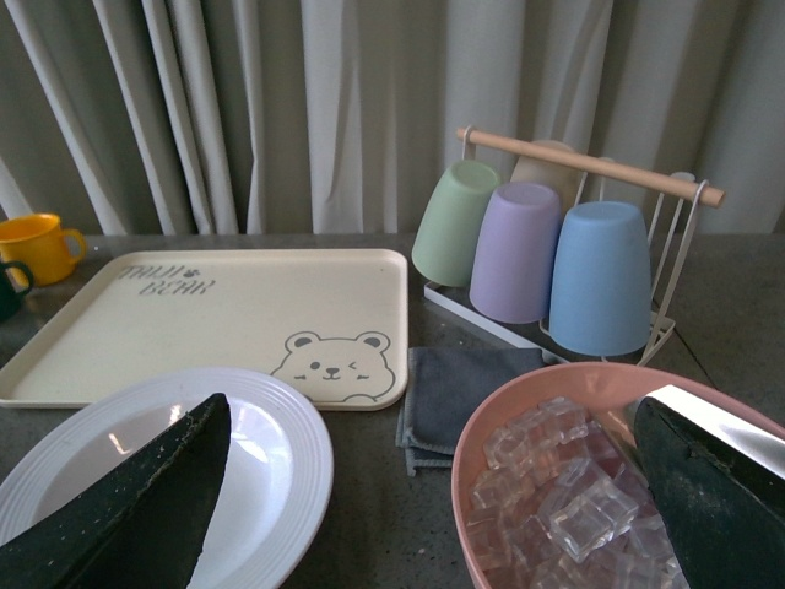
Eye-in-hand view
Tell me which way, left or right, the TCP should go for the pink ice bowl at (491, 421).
right
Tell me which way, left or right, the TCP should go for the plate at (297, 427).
left
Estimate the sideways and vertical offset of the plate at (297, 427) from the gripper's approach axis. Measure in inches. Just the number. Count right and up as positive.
-3.1, -7.4
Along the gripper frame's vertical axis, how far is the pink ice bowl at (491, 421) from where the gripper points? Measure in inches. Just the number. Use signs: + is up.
-5.5
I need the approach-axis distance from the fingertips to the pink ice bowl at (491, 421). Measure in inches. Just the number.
5.5
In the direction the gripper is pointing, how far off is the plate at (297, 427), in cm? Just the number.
18.4
